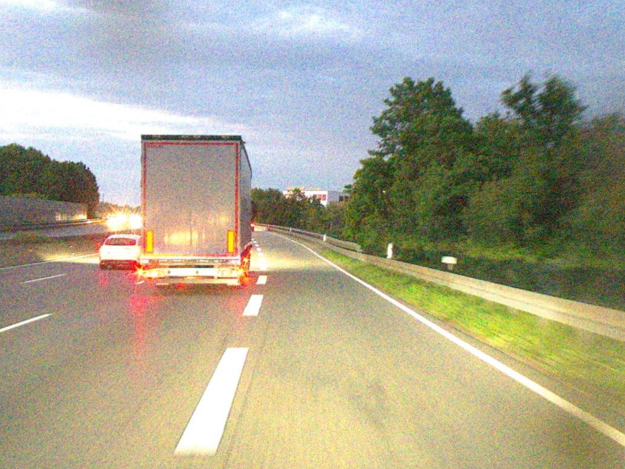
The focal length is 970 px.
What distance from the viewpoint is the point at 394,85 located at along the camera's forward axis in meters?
56.9

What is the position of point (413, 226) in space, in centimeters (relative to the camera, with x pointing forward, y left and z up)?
(5543, -577, 45)

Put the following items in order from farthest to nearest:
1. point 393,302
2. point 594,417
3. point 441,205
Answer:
point 441,205
point 393,302
point 594,417

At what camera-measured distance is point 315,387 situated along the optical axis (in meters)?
9.86

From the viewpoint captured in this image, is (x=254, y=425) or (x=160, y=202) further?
(x=160, y=202)

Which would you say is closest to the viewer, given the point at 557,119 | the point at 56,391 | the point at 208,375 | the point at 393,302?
the point at 56,391

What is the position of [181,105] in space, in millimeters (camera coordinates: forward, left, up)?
(23544, 3152, 2977)

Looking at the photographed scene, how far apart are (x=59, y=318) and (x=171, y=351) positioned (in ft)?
19.1

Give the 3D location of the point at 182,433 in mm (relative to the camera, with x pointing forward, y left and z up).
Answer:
(7531, 1005, -1468)

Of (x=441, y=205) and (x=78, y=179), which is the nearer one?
(x=78, y=179)

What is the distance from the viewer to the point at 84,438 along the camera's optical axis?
7.44 metres

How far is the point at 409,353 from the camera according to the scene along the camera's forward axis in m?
12.8

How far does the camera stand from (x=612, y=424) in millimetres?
7945

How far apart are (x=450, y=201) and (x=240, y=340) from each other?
31.8 m

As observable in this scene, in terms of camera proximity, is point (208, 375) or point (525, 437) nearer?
point (525, 437)

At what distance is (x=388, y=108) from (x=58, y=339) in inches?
1666

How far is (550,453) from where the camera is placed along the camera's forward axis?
6.90 meters

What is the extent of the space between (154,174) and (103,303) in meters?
3.44

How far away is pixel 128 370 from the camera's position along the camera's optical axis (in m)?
11.1

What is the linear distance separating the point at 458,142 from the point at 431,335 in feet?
109

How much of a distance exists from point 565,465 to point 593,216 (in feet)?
52.2

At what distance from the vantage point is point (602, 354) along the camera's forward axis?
464 inches

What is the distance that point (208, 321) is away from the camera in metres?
17.5
